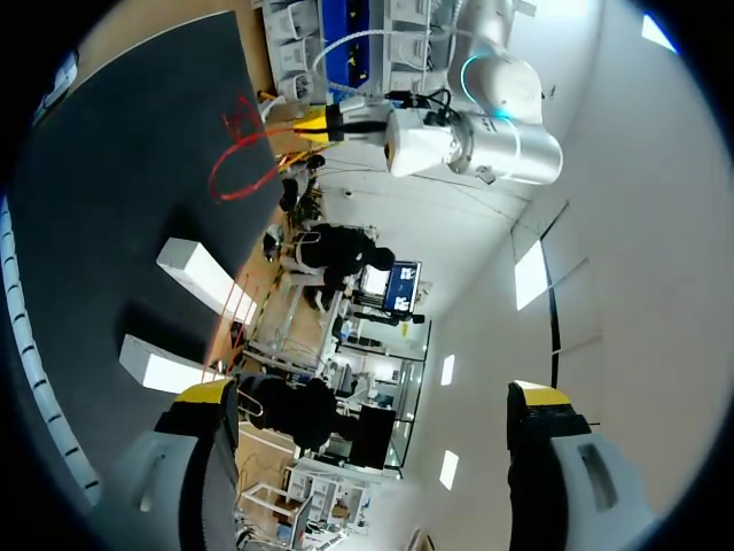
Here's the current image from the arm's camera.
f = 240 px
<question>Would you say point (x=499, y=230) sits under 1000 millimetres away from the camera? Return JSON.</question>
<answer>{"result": false}</answer>
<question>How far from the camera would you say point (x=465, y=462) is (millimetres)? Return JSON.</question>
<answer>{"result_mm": 2381}</answer>
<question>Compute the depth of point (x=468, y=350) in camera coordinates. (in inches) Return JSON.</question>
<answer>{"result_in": 147.0}</answer>
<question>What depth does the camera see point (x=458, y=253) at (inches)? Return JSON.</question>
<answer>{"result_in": 142.6}</answer>
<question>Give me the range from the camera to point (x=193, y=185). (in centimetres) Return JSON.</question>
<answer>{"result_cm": 39.1}</answer>
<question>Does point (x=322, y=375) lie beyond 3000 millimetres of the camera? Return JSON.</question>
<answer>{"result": false}</answer>
